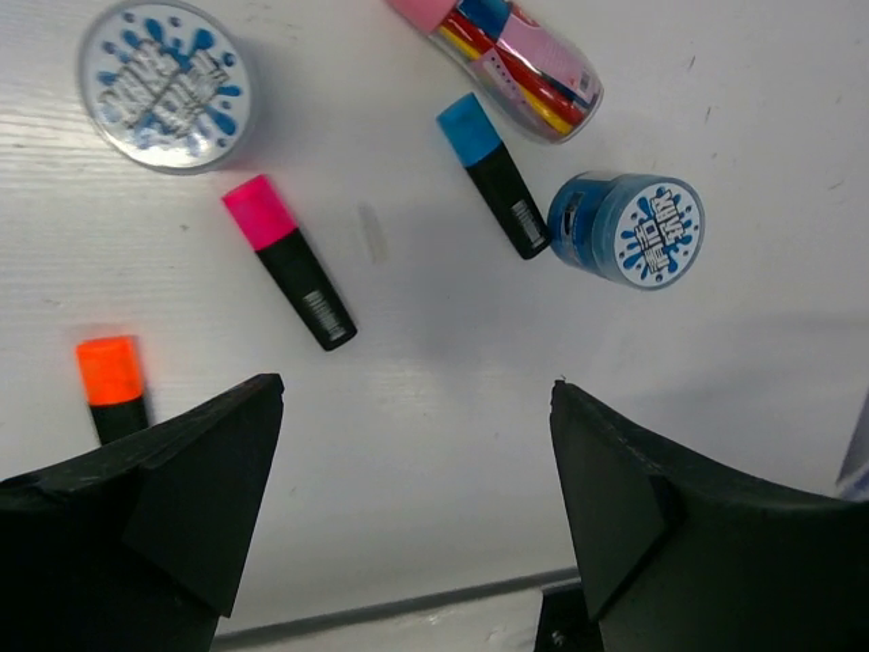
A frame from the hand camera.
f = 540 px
distance camera to the blue-capped highlighter seen at (481, 150) ... 0.305 m
gripper opening for the blue-capped highlighter seen at (481, 150) ... 0.026 m
true width of the pink highlighter seen at (258, 209) ... 0.025 m
the blue-capped highlighter seen at (481, 150) overall length ... 0.104 m
camera range to the pink highlighter seen at (258, 209) ... 0.277 m
the pink highlighter seen at (258, 209) long side ... 0.103 m
